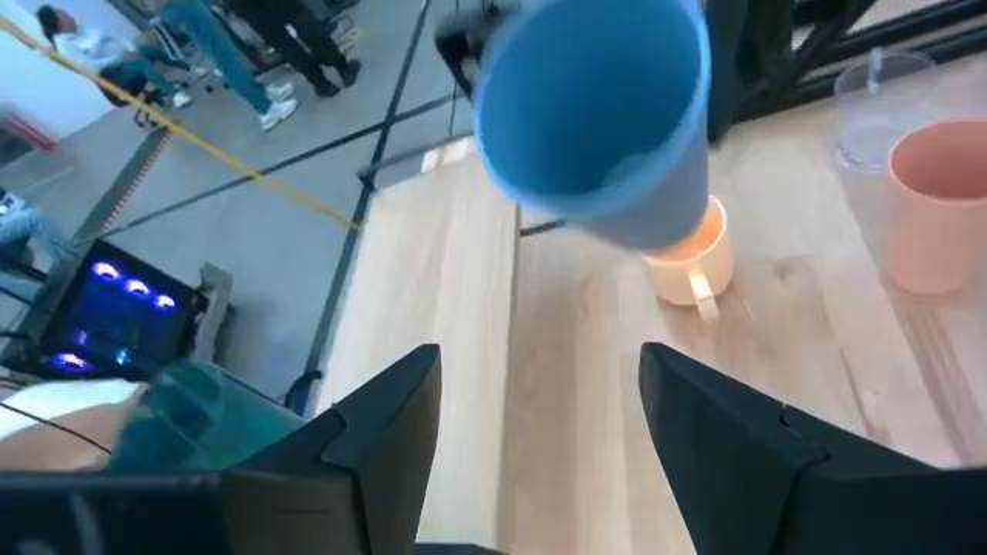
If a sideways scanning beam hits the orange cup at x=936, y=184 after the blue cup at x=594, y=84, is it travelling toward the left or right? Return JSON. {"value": "right"}
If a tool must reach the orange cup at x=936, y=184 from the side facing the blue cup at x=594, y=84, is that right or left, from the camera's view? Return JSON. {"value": "left"}
